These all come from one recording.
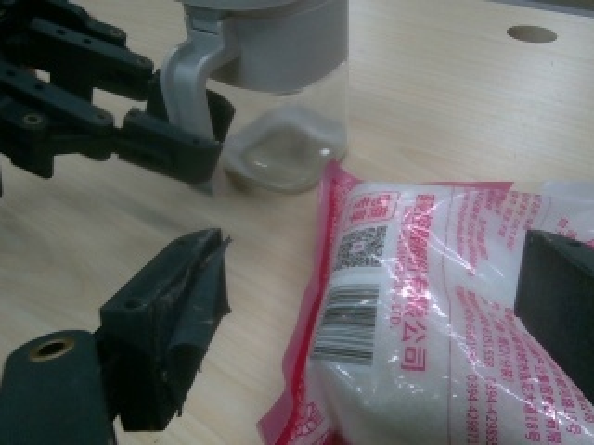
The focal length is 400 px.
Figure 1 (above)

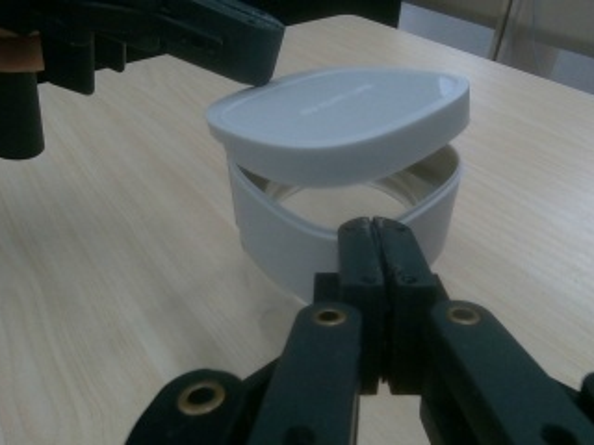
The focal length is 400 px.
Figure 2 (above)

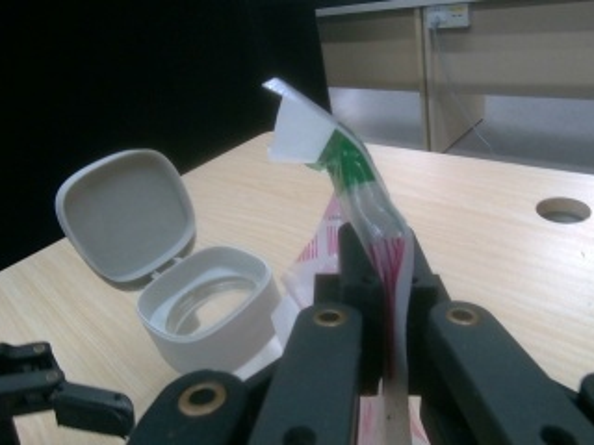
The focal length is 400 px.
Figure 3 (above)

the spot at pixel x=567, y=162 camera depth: 66.9 in
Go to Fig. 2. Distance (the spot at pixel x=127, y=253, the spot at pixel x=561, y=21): 69.5 in
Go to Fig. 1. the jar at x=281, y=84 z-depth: 8.4 in
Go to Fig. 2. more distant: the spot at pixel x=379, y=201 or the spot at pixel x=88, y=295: the spot at pixel x=379, y=201
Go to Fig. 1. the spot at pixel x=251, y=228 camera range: 9.2 in
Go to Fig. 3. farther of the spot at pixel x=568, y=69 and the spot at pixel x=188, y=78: the spot at pixel x=568, y=69
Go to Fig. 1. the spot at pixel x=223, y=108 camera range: 8.9 in
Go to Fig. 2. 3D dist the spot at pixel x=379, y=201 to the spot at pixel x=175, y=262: 5.6 in
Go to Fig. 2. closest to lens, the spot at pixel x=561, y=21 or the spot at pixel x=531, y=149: the spot at pixel x=531, y=149
